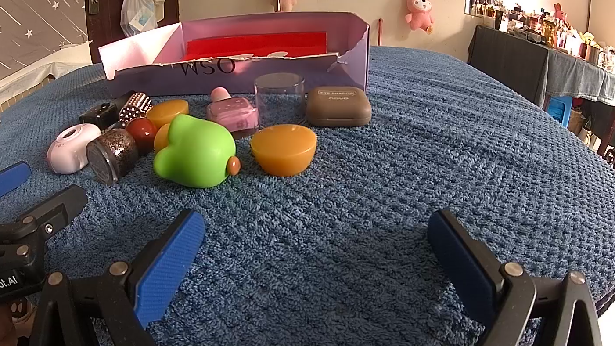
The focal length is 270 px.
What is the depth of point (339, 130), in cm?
19.3
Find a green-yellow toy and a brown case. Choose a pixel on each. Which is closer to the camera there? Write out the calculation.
Green-yellow toy: pixel (199, 156), depth ~ 12.2 cm
Brown case: pixel (333, 106), depth ~ 19.3 cm
Compare the depths: 12.2 < 19.3
Closer: green-yellow toy
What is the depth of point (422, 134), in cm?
18.6
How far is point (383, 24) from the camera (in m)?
1.410
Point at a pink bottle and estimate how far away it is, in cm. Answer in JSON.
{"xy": [235, 114], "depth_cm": 18.1}
